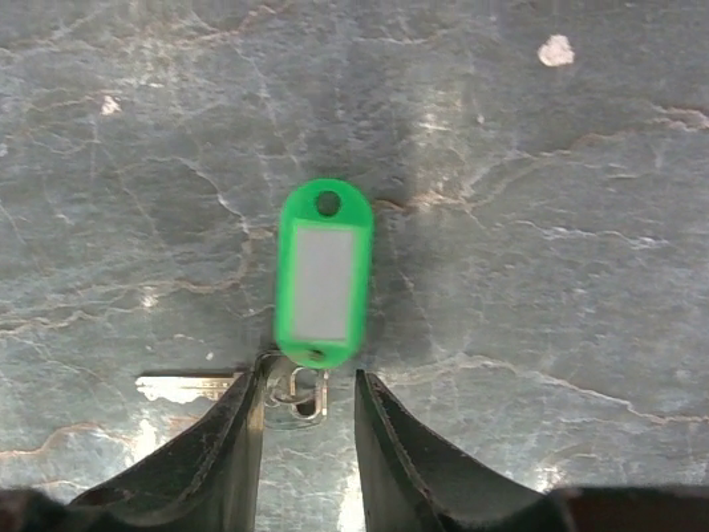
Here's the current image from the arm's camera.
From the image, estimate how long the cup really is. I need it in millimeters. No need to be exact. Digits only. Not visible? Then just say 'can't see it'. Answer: can't see it
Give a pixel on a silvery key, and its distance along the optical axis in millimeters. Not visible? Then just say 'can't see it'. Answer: (183, 388), 161 millimetres
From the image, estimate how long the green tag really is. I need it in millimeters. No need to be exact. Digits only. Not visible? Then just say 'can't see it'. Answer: 43
